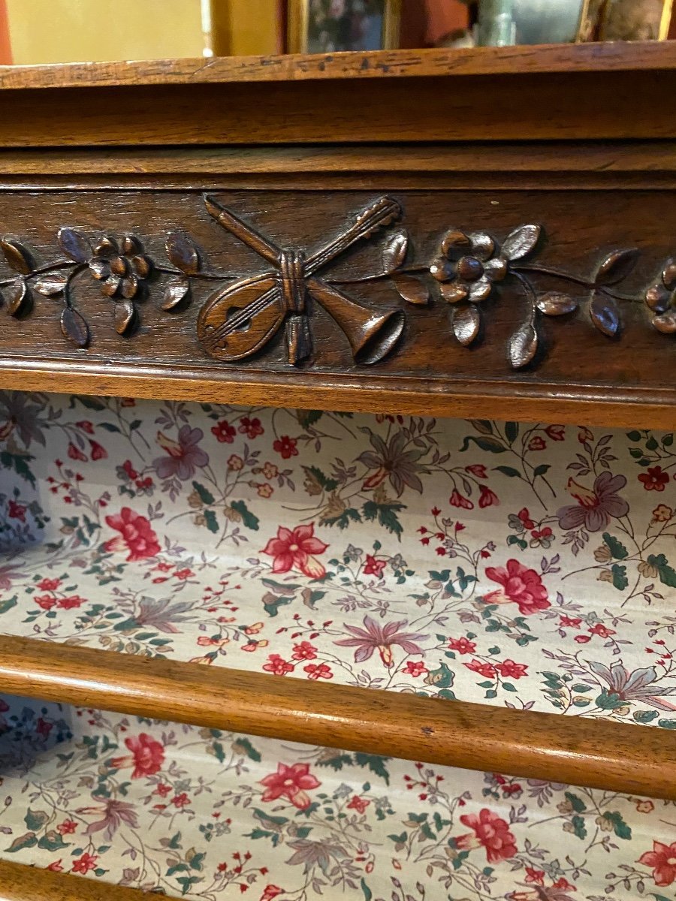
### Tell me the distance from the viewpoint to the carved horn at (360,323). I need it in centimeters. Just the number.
47.4

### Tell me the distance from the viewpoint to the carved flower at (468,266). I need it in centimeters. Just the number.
45.4

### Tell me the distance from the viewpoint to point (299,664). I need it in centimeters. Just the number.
62.5

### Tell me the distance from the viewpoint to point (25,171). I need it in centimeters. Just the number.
49.3

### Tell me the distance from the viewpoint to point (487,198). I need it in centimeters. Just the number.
44.9

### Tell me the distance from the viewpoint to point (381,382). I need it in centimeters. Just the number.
48.2

